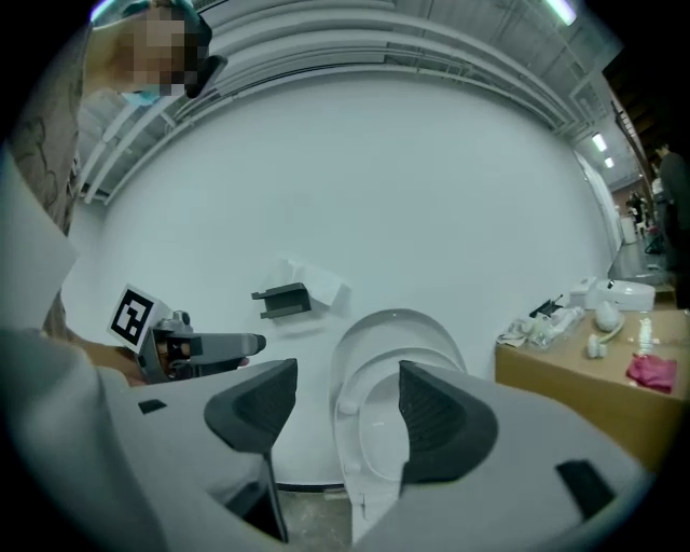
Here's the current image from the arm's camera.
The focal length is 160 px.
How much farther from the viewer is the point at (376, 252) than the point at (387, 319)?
Around 18.3 centimeters.

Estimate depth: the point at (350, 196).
Around 61.5 centimeters.

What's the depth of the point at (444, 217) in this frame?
Around 60.4 centimeters.

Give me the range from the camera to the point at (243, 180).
Around 62.7 centimeters.

